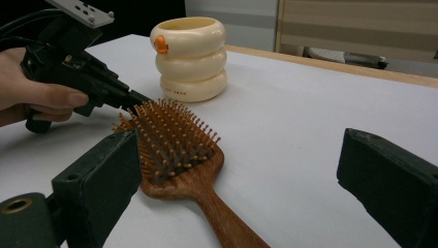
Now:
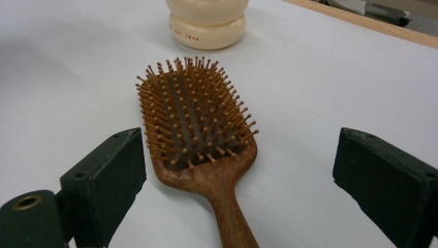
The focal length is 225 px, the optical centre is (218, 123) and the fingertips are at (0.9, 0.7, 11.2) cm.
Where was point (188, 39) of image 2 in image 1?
[177, 95]
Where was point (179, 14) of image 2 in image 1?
[168, 75]
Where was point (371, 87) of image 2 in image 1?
[348, 119]
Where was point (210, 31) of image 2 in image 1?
[195, 86]
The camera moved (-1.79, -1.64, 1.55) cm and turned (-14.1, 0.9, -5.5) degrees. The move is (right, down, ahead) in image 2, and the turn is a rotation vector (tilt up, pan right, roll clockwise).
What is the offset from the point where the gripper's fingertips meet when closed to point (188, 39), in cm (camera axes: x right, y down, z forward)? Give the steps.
Same point in image 1: (177, 95)
Lens distortion: small
With the camera's turn undone = (177, 95) rotated by (14.1, -0.9, 5.5) degrees = (176, 31)
Shift in x = 176 − 188 = -12 px
Pixels from centre = 176 − 218 = -42 px
Depth = (focal length × move right − pixels from centre × move ahead) ÷ shift = (225 × (-1.79) − (-42) × 1.55) ÷ (-12) = (-402.75 − (-65.1)) ÷ (-12) = -337.65 ÷ (-12) = 28.1 cm
Right of the camera = (x − centre x) × depth ÷ focal length = (188 − 218) × 28.1 ÷ 225 = -3.7 cm
Down from the camera = (y − centre y) × depth ÷ focal length = (39 − 123) × 28.1 ÷ 225 = -10.5 cm
Offset = (right, down, depth) − fingertips = (-3.7, -10.5, 28.1) − (0.9, 0.7, 11.2) = (-4.6, -11.2, 16.9) cm
Between the fingers? no
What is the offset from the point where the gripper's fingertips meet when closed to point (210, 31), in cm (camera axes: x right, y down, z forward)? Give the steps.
Same point in image 1: (195, 86)
Lens distortion: small
With the camera's turn undone = (195, 86) rotated by (14.1, -0.9, 5.5) degrees = (196, 23)
Shift in x = 196 − 210 = -14 px
Pixels from centre = 196 − 218 = -22 px
Depth = (focal length × move right − pixels from centre × move ahead) ÷ shift = (225 × (-1.79) − (-22) × 1.55) ÷ (-14) = (-402.75 − (-34.1)) ÷ (-14) = -368.65 ÷ (-14) = 26.3 cm
Right of the camera = (x − centre x) × depth ÷ focal length = (210 − 218) × 26.3 ÷ 225 = -0.9 cm
Down from the camera = (y − centre y) × depth ÷ focal length = (31 − 123) × 26.3 ÷ 225 = -10.8 cm
Offset = (right, down, depth) − fingertips = (-0.9, -10.8, 26.3) − (0.9, 0.7, 11.2) = (-1.8, -11.5, 15.1) cm
Between the fingers? no
